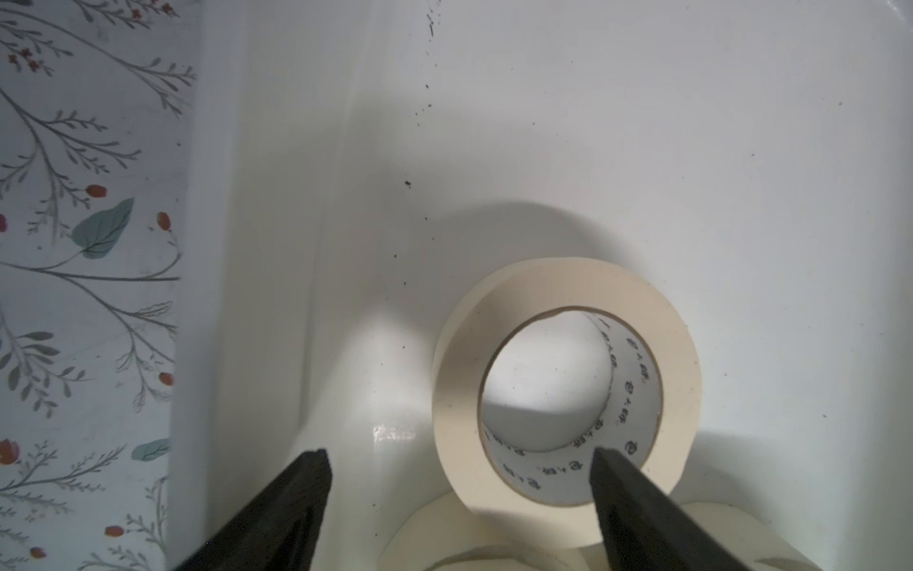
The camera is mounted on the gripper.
Move the jaws to point at the cream art tape roll seen at x=528, y=490: how far each way (cm)?
Pointing the fingers straight at the cream art tape roll seen at x=528, y=490 calls for a shift of 3.2 centimeters right and 5.1 centimeters down.
Does the TCP fall short of the cream art tape roll seen at x=528, y=490 after 5 centimeters along its heading? Write 1 for yes and 0 for no.
0
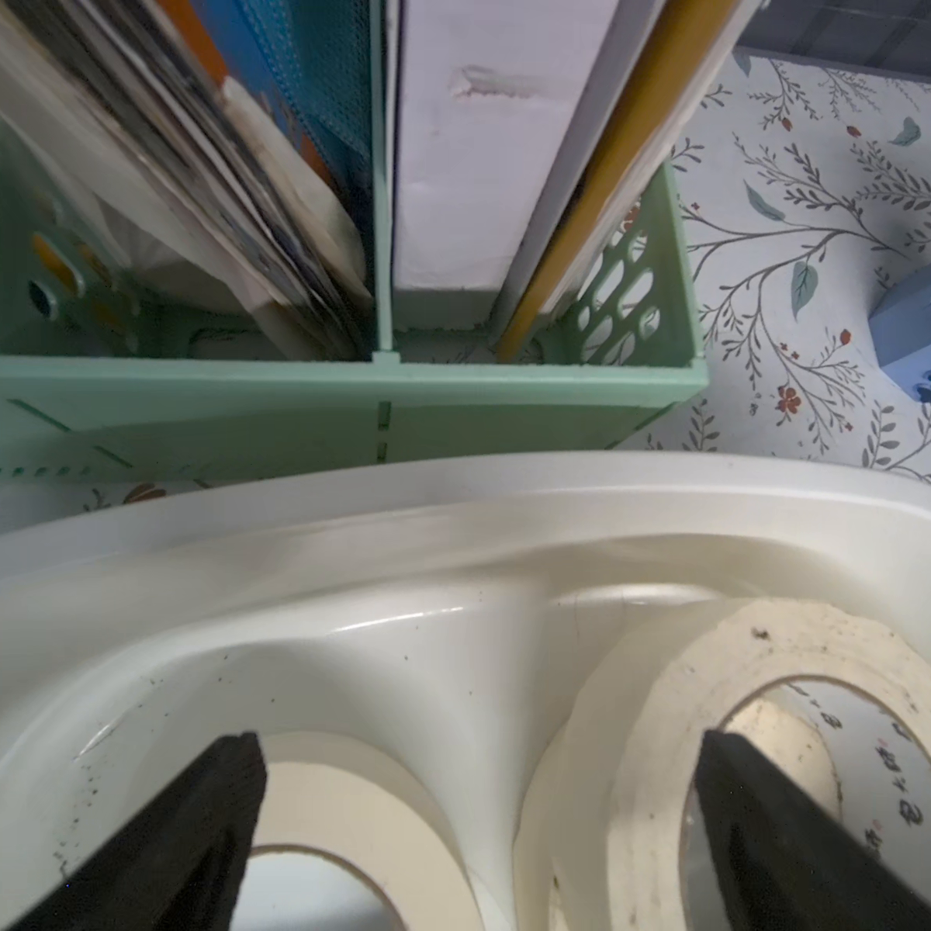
Move the jaws to point at the roll seen at x=347, y=806: how far each way (cm)?
Pointing the fingers straight at the roll seen at x=347, y=806 calls for a shift of 3.4 centimeters left and 5.3 centimeters down.
Does the TCP fall short of the roll seen at x=347, y=806 after 4.2 centimeters along its heading? Write 1 for yes and 0 for no.
0
